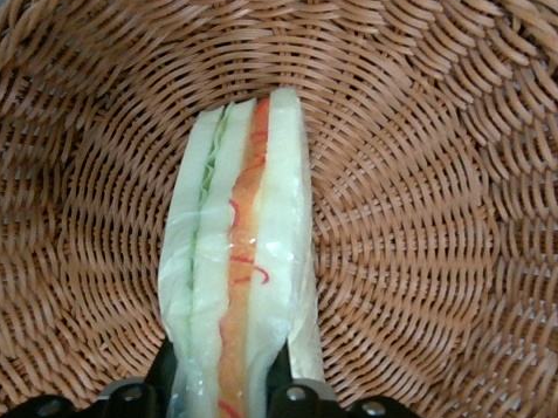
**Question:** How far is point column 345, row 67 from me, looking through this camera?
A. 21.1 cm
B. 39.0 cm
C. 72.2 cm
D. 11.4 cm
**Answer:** A

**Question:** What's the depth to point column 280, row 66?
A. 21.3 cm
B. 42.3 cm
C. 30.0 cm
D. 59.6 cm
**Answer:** A

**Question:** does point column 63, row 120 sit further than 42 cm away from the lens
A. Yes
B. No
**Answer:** B

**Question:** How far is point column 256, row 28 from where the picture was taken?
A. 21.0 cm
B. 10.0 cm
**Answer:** A

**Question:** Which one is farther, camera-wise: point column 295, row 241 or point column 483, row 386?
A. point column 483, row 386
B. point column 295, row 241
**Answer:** A

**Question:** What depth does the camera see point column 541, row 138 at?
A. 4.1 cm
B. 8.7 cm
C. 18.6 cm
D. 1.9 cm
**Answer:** C

